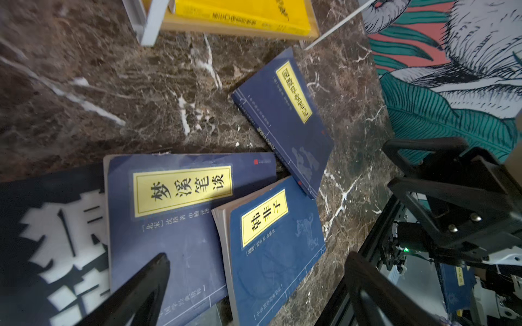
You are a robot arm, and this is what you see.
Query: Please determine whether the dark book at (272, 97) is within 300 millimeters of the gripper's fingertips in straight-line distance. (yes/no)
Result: yes
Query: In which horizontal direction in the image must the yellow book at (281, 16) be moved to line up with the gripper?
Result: left
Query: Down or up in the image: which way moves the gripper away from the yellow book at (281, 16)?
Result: down
